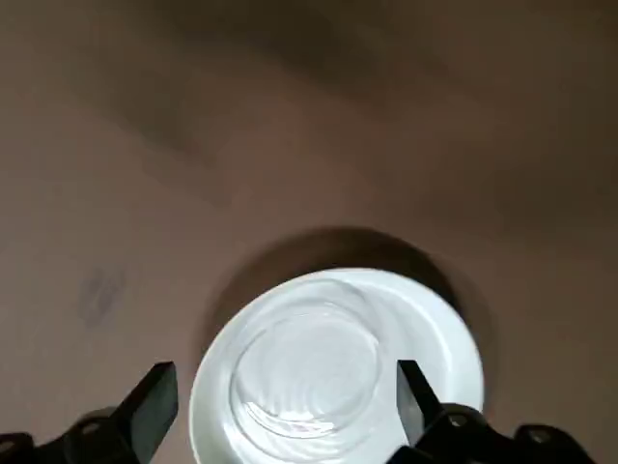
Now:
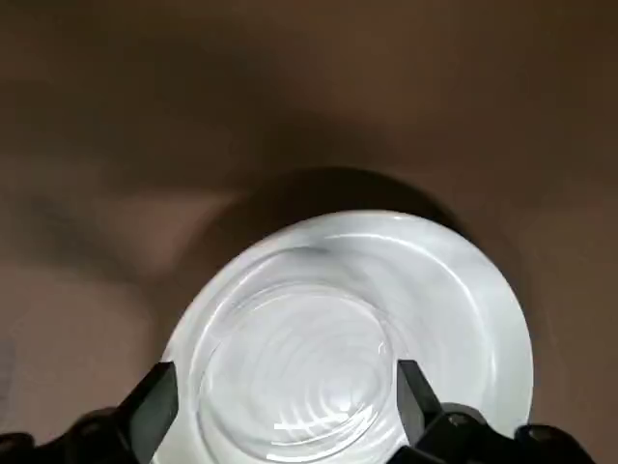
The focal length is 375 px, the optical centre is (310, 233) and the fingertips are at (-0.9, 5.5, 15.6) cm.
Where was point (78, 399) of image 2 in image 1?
[147, 346]
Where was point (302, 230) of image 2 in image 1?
[337, 273]
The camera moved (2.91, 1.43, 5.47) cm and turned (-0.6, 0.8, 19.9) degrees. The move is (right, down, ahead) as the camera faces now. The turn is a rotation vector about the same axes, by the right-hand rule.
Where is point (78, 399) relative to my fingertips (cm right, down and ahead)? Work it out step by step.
Same point in image 1: (147, 346)
Lens distortion: small
Corrected for the turn = (147, 346) rotated by (0.6, -0.8, -19.9) degrees = (189, 392)
Shift in x = 189 - 78 = 111 px
Pixels from centre = 189 - 310 = -121 px
Depth = (focal length × move right - pixels from centre × move ahead) / shift = (375 × 2.91 - (-121) × 5.47) / 111 = (1091.25 - (-661.87)) / 111 = 1753.12 / 111 = 15.8 cm
Right of the camera ≈ -9.9 cm
Down from the camera ≈ 7.1 cm
Offset = (right, down, depth) - fingertips = (-9.9, 7.1, 15.8) - (-0.9, 5.5, 15.6) = (-9.0, 1.6, 0.2) cm
Between the fingers? no
